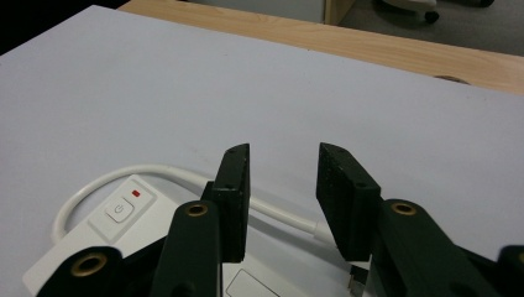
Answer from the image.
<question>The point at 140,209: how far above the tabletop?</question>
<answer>2.7 cm</answer>
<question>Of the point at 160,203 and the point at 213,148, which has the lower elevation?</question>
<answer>The point at 213,148</answer>
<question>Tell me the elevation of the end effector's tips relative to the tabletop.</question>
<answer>8.2 cm</answer>
